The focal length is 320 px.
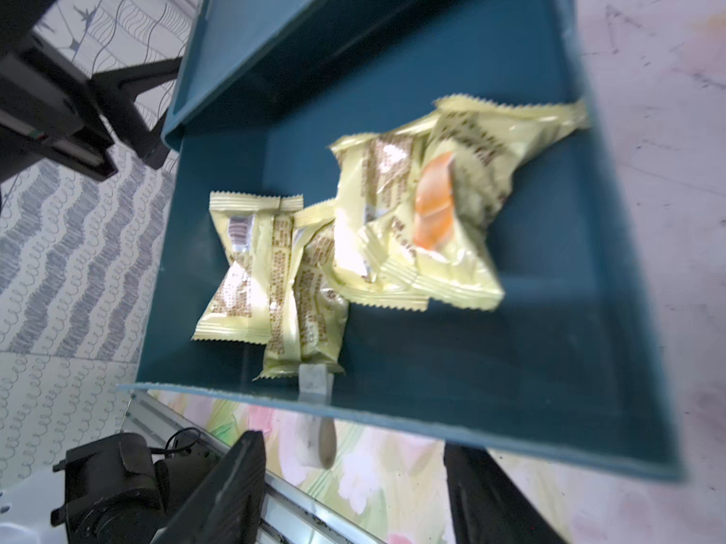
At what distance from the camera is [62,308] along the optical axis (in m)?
0.507

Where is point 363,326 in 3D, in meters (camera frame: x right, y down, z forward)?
(0.000, 0.023, 0.151)

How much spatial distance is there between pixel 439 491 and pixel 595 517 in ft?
0.322

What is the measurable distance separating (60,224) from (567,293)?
69.1 centimetres

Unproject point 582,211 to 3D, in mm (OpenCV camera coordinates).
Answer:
(73, -19, 110)

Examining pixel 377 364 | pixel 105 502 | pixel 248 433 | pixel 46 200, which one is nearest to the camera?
pixel 248 433

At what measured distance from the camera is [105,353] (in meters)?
0.557

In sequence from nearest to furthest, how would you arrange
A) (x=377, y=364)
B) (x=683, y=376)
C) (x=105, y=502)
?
(x=377, y=364), (x=683, y=376), (x=105, y=502)

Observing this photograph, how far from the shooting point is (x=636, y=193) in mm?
233

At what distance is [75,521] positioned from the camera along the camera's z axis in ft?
0.868

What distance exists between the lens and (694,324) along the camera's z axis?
20.0 centimetres

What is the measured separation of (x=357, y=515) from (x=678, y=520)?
0.215 metres

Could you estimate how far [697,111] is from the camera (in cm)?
22.5

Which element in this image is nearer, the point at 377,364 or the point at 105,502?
the point at 377,364

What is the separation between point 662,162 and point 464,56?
0.184 m

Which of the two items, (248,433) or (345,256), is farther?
(345,256)

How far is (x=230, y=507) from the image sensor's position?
2.72 inches

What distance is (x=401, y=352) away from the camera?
0.139m

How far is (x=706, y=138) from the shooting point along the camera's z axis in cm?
21.8

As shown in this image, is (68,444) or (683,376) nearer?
(683,376)

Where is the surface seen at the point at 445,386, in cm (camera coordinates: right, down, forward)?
(3.1, 4.1, 12.6)

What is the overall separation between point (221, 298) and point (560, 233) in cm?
15.5

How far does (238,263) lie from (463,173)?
11.5 cm
